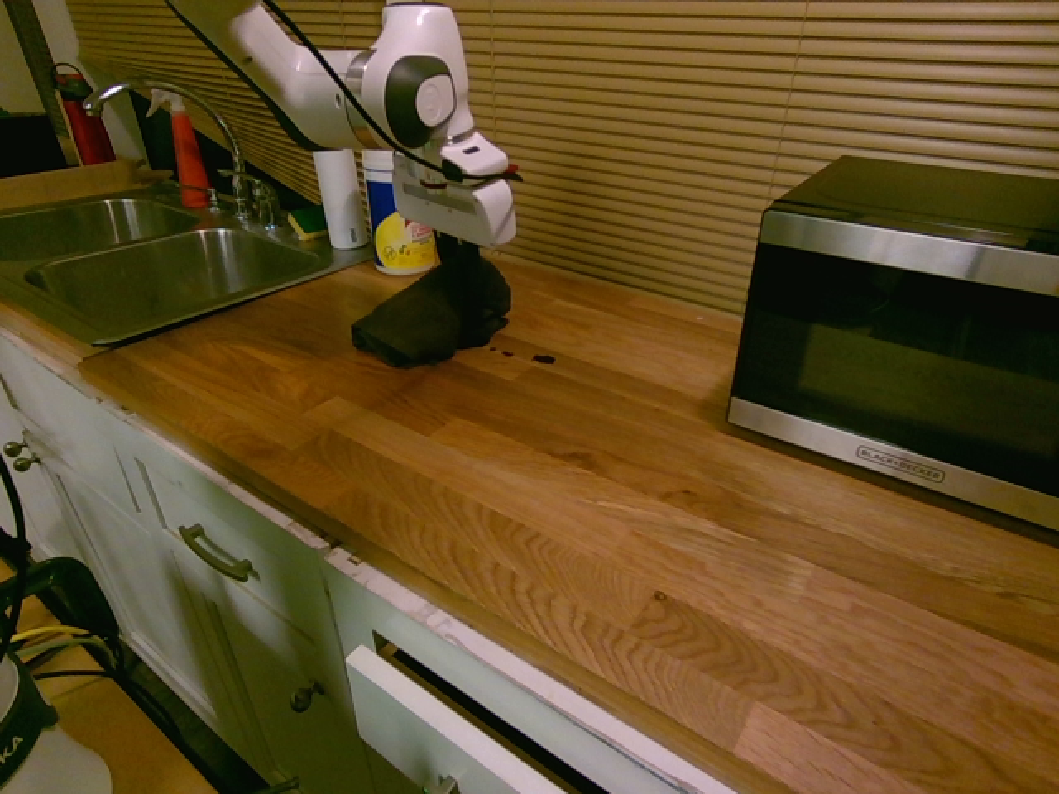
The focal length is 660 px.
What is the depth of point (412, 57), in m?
0.62
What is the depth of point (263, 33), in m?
0.59
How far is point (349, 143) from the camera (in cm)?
66.5
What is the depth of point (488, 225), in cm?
73.7
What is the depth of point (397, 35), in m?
0.63
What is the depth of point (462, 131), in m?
0.72
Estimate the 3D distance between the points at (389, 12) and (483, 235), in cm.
24.0
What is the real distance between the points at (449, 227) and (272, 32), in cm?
27.5
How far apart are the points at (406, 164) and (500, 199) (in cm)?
16.2
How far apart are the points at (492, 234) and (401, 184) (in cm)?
17.7
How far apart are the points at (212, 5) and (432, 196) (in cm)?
34.7
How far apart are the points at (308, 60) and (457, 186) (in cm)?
18.9
